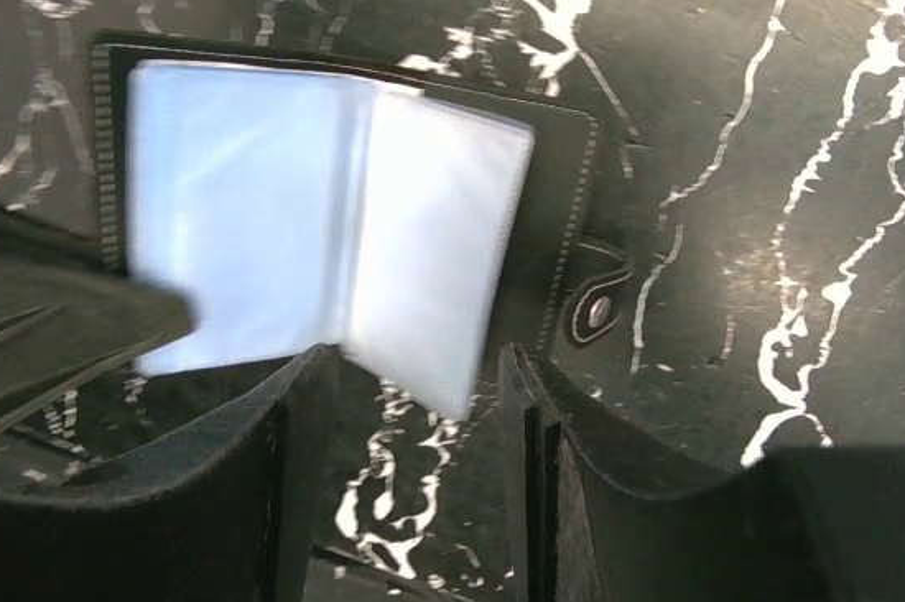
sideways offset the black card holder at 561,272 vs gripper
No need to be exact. Right by 4cm
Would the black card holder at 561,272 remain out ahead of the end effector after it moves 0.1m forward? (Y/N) N
